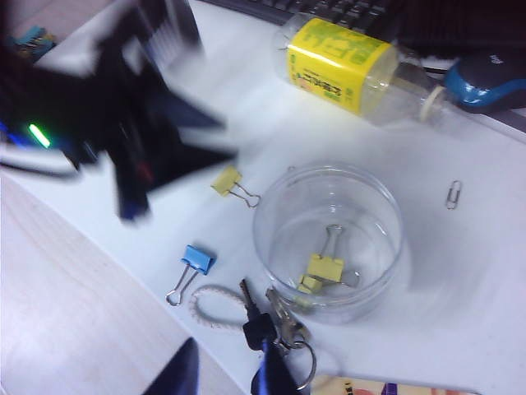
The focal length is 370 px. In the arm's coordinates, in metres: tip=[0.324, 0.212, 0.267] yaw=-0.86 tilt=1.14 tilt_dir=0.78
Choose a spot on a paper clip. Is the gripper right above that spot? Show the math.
Paper clip: pixel (196, 259)
Where the gripper would land: below the image
Offset right in the image: about -0.081 m
Offset up in the image: about 0.104 m
Image right, in the arm's axes = (cos(yaw), sin(yaw)) = (cos(-0.86), sin(-0.86)) = (0.652, -0.758)
Image up, in the arm's axes = (-sin(yaw), cos(yaw)) = (0.758, 0.652)
Move = offset right * image right + offset up * image up = -0.081 * (0.652, -0.758) + 0.104 * (0.758, 0.652) = (0.026, 0.129) m
Target = tip + move = (0.324, 0.212) + (0.026, 0.129) = (0.350, 0.341) m
Length of the move = sqrt(0.026^2 + 0.129^2) = 0.132 m
Lined up (within 0.02 m)? 0.132 >= 0.02, so no
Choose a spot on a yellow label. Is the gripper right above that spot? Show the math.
Yellow label: pixel (331, 57)
Where the gripper would land: below the image
Offset right in the image: about 0.042 m
Offset up in the image: about 0.263 m
Image right, in the arm's axes = (cos(yaw), sin(yaw)) = (cos(-0.86), sin(-0.86)) = (0.652, -0.758)
Image up, in the arm's axes = (-sin(yaw), cos(yaw)) = (0.758, 0.652)
Move = offset right * image right + offset up * image up = 0.042 * (0.652, -0.758) + 0.263 * (0.758, 0.652) = (0.227, 0.140) m
Target = tip + move = (0.324, 0.212) + (0.227, 0.140) = (0.551, 0.352) m
Length of the move = sqrt(0.227^2 + 0.140^2) = 0.267 m
Lined up (within 0.02 m)? 0.267 >= 0.02, so no
